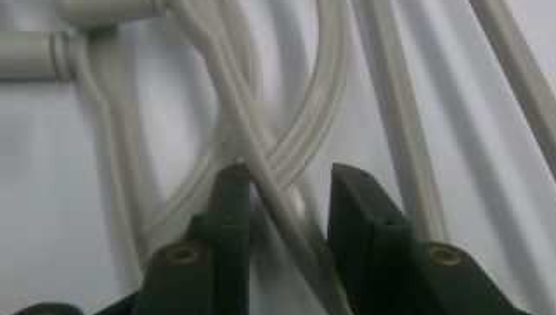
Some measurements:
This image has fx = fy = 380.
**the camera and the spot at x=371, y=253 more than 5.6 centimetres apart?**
yep

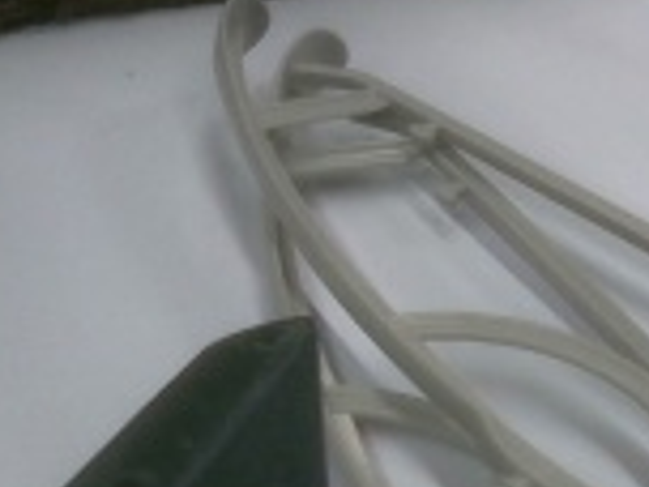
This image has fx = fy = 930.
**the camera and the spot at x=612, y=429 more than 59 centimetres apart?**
nope

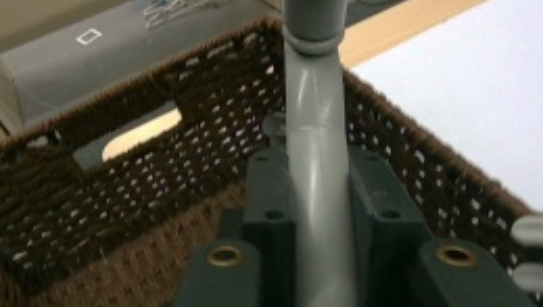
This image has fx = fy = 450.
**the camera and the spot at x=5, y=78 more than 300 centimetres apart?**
nope

